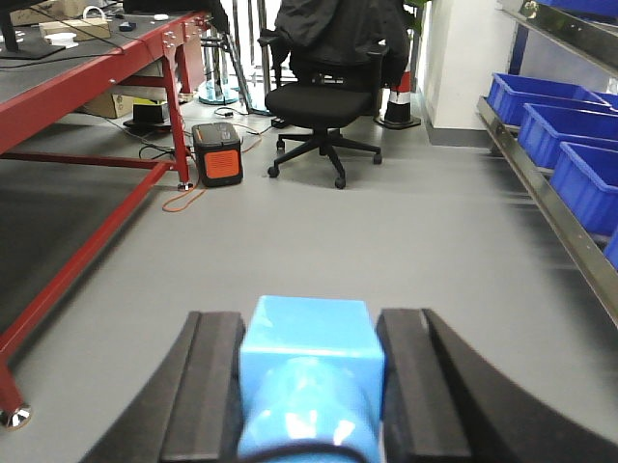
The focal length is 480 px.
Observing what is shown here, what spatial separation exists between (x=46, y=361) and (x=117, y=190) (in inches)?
43.74

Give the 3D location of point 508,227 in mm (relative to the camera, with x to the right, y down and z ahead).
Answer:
(906, 46, 2175)

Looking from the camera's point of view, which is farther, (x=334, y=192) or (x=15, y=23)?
(x=334, y=192)

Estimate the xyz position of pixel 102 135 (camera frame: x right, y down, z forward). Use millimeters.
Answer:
(-1284, -514, 3047)

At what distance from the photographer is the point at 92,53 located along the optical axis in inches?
65.97

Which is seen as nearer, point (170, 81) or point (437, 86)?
point (170, 81)

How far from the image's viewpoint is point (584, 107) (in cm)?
220.9

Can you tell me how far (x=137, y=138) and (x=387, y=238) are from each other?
177.4 cm

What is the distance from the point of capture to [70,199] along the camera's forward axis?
93.53 inches

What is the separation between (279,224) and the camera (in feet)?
7.164

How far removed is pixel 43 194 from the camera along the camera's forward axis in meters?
2.417

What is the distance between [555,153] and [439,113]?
1069 millimetres

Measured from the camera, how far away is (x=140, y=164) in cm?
241.9

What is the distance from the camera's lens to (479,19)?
252.3cm

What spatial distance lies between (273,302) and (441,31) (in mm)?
2973

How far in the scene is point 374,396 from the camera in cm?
9.6

